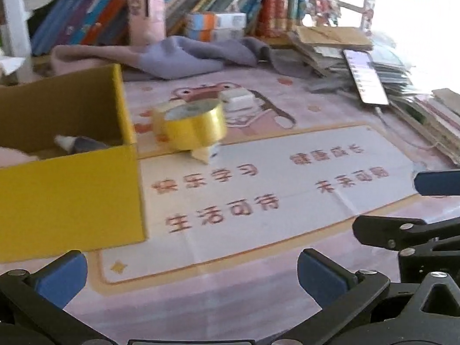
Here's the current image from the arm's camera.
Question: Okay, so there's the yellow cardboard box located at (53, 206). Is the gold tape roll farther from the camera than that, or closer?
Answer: Farther

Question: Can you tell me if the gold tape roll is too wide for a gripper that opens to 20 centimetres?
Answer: No

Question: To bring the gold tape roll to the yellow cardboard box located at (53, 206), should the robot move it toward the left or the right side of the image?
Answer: Left

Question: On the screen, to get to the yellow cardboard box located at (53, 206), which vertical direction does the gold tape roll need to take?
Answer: Down

